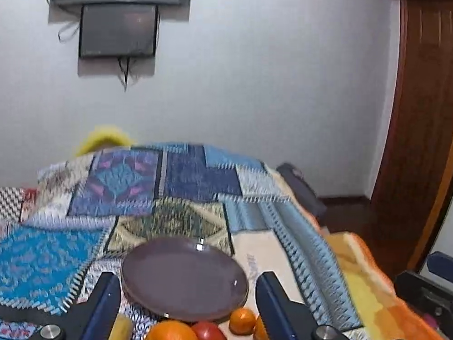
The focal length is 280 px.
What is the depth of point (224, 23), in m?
1.314
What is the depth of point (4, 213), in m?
0.811
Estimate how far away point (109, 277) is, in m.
0.107
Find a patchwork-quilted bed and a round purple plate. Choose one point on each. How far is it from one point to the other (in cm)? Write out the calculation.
Patchwork-quilted bed: pixel (80, 249), depth ~ 49.0 cm
Round purple plate: pixel (184, 279), depth ~ 41.8 cm
Difference across the image ~ 19.9 cm
Depth difference = 49.0 - 41.8 = 7.2 cm
Total distance = sqrt(difference across the image**2 + depth difference**2) = sqrt(19.9**2 + 7.2**2) = 21.2 cm
